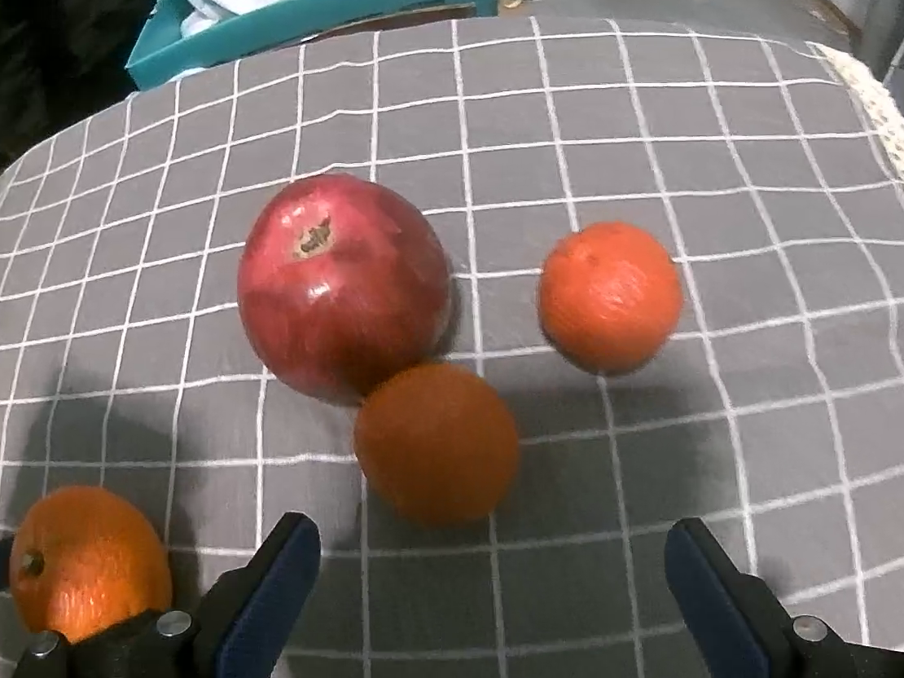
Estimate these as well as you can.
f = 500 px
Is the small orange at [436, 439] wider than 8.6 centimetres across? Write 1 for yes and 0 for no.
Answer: 0
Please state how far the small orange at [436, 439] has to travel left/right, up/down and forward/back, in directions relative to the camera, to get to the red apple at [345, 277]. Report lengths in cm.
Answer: Left: 2.3 centimetres, up: 4.1 centimetres and back: 0.2 centimetres
